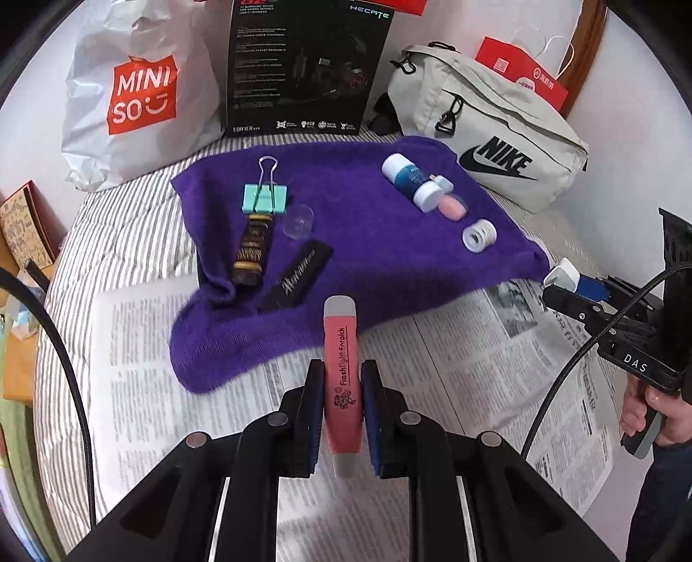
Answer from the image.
camera to the spot at [136, 199] distance pls
Use metres. -> 0.230 meters.
camera to the spot at [313, 298] distance pls
Use metres. -> 0.199 meters.
camera to the spot at [362, 305] distance pls
Use metres. -> 0.205 meters.
